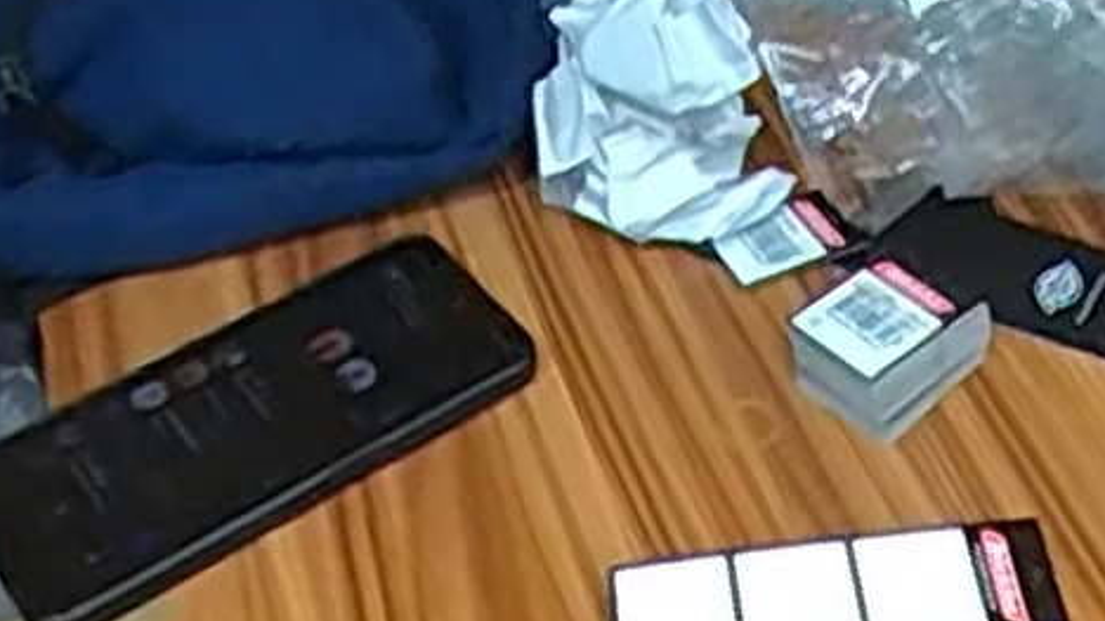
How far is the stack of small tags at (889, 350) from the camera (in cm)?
54.3
